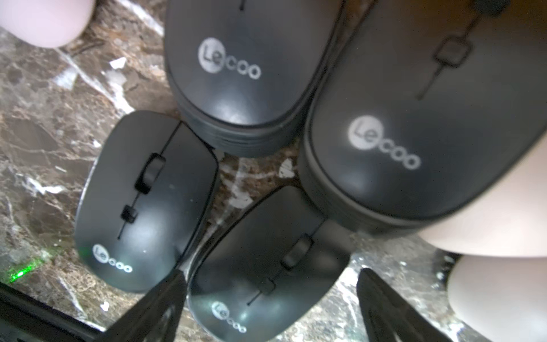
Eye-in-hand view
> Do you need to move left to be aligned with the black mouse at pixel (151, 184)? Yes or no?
yes
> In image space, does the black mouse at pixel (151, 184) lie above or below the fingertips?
The black mouse at pixel (151, 184) appears above the fingertips in the frame.
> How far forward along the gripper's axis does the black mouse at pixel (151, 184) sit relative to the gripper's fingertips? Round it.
Around 1 cm to go.
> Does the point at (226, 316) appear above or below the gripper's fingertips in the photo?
The point at (226, 316) appears below the gripper's fingertips in the photo.
